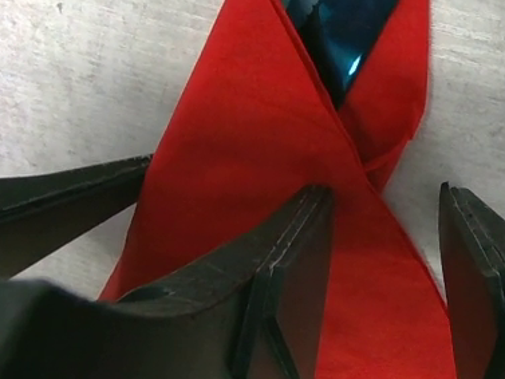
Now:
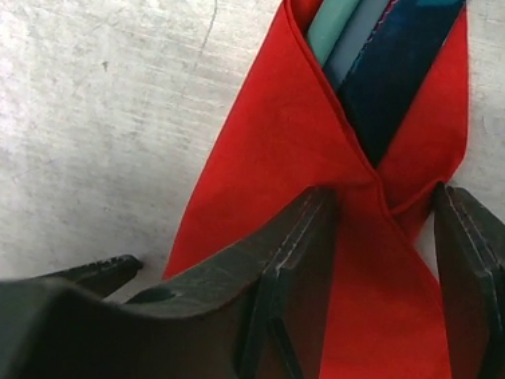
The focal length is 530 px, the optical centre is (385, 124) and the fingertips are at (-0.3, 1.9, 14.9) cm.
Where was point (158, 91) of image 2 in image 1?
[111, 33]
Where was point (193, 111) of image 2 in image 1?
[145, 53]
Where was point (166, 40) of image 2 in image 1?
out of view
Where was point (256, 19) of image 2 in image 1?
out of view
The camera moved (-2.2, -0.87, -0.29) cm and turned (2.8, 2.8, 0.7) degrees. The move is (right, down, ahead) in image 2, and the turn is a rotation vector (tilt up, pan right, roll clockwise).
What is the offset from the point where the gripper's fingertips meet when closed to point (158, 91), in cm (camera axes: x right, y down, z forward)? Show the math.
Match in image 1: (111, 33)
Lens distortion: small
With the camera's turn undone = (111, 33) rotated by (-2.8, -2.8, -0.7) degrees = (78, 61)
Shift in x = 78 − 158 = -80 px
Pixels from centre = 78 − 385 = -307 px
Depth = (focal length × move right − pixels from centre × move ahead) / shift = (530 × (-2.2) − (-307) × (-0.29)) / (-80) = (-1166 − 89.03) / (-80) = -1255.03 / (-80) = 15.7 cm
Right of the camera = (x − centre x) × depth / focal length = (158 − 385) × 15.7 / 530 = -6.7 cm
Down from the camera = (y − centre y) × depth / focal length = (91 − 124) × 15.7 / 530 = -1.0 cm
From the fingertips = (right, down, depth) − fingertips = (-6.7, -1.0, 15.7) − (-0.3, 1.9, 14.9) = (-6.4, -2.9, 0.8) cm
If I closed now, would that point be between the fingertips? no
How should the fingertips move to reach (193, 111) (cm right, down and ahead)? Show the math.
Match in image 1: (145, 53)
Lens distortion: small
With the camera's turn undone = (145, 53) rotated by (-2.8, -2.8, -0.7) degrees = (114, 81)
Shift in x = 114 − 193 = -79 px
Pixels from centre = 114 − 385 = -271 px
Depth = (focal length × move right − pixels from centre × move ahead) / shift = (530 × (-2.2) − (-271) × (-0.29)) / (-79) = (-1166 − 78.59) / (-79) = -1244.59 / (-79) = 15.8 cm
Right of the camera = (x − centre x) × depth / focal length = (193 − 385) × 15.8 / 530 = -5.7 cm
Down from the camera = (y − centre y) × depth / focal length = (111 − 124) × 15.8 / 530 = -0.4 cm
From the fingertips = (right, down, depth) − fingertips = (-5.7, -0.4, 15.8) − (-0.3, 1.9, 14.9) = (-5.4, -2.3, 0.9) cm
If I closed now, would that point be between the fingertips? no
